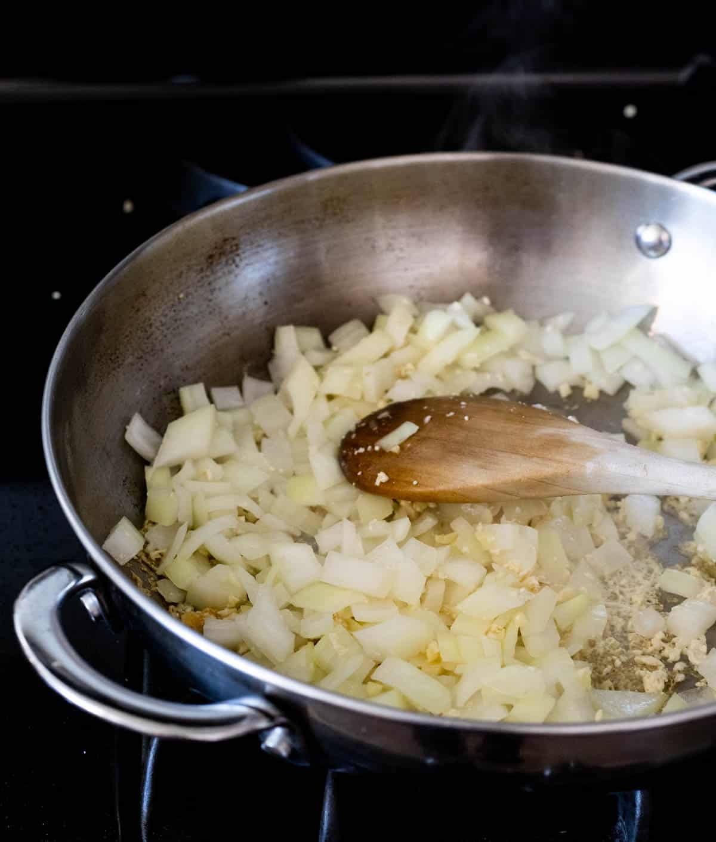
### Which sits in front relative to the camera, the pan handle at (110, 693) or the surface at (274, 566)?
The pan handle at (110, 693).

### From where this photo was taken, how far away is the surface at (605, 582)?
Around 51.2cm.

### If I'm looking through this camera, how far away is the surface at (603, 545)?
Around 52.1cm.

